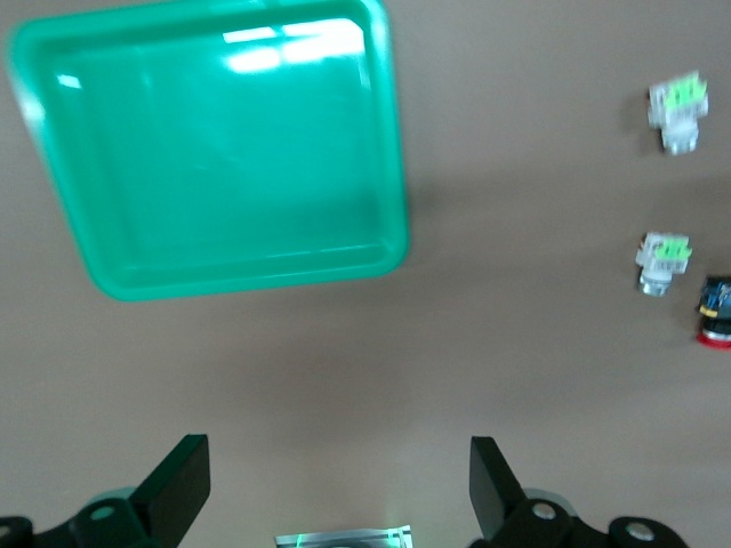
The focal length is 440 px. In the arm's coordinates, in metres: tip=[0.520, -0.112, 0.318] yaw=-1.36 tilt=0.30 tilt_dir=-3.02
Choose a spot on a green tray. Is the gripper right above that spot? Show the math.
Green tray: pixel (217, 136)
Where the gripper would land: (366, 221)
Gap right in the image ~ -0.145 m
Gap up in the image ~ 0.088 m
Image right, in the arm's axes = (cos(yaw), sin(yaw)) = (cos(-1.36), sin(-1.36)) = (0.209, -0.978)
Image up, in the arm's axes = (-sin(yaw), cos(yaw)) = (0.978, 0.209)
Move = gap right * image right + gap up * image up = -0.145 * (0.209, -0.978) + 0.088 * (0.978, 0.209) = (0.056, 0.160) m
Target = tip + move = (0.520, -0.112) + (0.056, 0.160) = (0.576, 0.048) m
Distance to move = sqrt(0.056**2 + 0.160**2) = 0.170 m
Lined up (within 0.02 m)? 0.170 >= 0.02, so no
